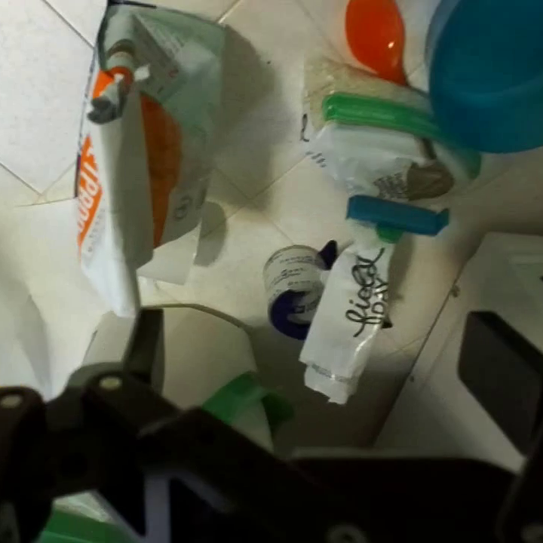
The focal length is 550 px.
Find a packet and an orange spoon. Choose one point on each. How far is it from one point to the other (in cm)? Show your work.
Packet: pixel (162, 74), depth ≈ 27.7 cm
Orange spoon: pixel (380, 46), depth ≈ 33.3 cm
Gap across the image ≈ 13.2 cm
Depth gap = 33.3 - 27.7 = 5.6 cm
Straight-line distance = sqrt(gap across the image^2 + depth gap^2) = sqrt(13.2^2 + 5.6^2) = 14.3 cm
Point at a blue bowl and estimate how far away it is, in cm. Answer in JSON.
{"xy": [535, 59], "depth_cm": 34.9}
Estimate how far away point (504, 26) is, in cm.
33.8
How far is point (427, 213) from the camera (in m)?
0.334
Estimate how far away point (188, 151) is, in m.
0.268
